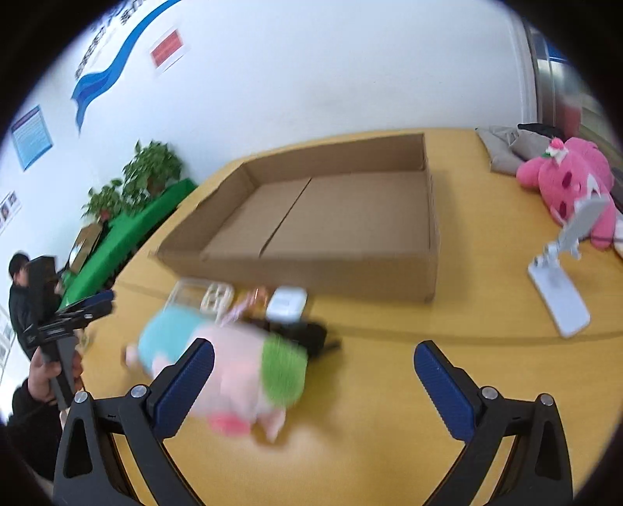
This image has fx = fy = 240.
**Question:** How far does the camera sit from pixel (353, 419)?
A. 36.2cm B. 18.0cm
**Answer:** B. 18.0cm

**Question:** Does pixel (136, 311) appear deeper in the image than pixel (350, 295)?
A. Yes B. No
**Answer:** A. Yes

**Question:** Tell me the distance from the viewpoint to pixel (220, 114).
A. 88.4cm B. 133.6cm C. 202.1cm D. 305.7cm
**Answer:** A. 88.4cm

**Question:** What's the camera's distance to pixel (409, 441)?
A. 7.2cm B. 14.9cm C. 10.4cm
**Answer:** B. 14.9cm

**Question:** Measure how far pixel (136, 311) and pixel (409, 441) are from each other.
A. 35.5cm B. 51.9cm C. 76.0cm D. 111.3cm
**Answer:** B. 51.9cm

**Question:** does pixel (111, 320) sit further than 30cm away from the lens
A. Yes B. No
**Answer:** A. Yes

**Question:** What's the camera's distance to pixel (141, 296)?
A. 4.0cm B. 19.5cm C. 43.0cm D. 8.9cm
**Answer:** C. 43.0cm

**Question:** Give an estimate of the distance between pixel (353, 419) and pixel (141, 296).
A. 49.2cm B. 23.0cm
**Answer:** A. 49.2cm

